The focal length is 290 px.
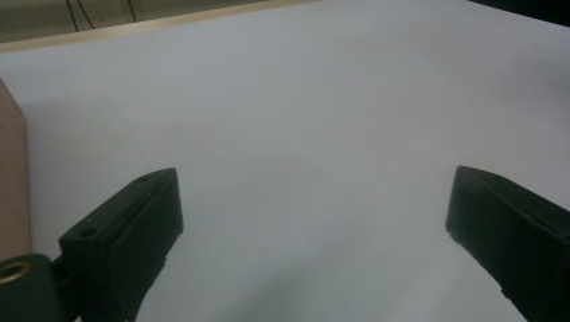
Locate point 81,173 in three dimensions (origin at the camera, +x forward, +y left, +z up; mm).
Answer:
(192, 135, -8)

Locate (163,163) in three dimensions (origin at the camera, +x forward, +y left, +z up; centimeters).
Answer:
(20.2, 8.5, -0.1)

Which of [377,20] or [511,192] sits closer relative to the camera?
[511,192]

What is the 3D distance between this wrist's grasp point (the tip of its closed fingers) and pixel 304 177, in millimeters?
83

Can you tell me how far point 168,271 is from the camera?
5.78 inches

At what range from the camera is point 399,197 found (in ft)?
0.613

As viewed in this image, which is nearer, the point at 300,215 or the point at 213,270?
the point at 213,270

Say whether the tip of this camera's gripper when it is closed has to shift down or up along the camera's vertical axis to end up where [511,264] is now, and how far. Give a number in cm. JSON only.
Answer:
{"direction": "down", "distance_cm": 1.8}

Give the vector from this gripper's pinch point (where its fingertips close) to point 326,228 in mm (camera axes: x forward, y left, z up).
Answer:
(55, -14, -32)

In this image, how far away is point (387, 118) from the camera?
25.0 centimetres

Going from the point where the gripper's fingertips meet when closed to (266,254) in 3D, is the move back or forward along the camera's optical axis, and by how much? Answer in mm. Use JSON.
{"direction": "forward", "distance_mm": 42}

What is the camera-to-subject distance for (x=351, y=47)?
13.93 inches

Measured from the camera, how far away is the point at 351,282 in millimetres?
146

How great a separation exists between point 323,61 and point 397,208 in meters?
0.204

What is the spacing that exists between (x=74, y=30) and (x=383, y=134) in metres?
1.412

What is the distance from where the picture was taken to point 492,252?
76mm

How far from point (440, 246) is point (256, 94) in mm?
191

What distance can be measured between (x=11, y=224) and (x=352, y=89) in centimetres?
26.3

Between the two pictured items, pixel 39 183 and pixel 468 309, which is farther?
pixel 39 183

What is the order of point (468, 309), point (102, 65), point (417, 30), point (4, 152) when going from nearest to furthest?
point (468, 309) → point (4, 152) → point (102, 65) → point (417, 30)

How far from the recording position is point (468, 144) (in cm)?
22.9

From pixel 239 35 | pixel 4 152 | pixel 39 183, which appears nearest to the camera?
pixel 4 152

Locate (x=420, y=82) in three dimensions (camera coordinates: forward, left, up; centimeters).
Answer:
(29.9, -13.8, 8.1)

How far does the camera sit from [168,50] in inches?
12.97

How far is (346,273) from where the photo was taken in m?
0.150

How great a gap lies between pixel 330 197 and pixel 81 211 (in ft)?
0.490

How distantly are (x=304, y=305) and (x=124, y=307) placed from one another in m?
0.094
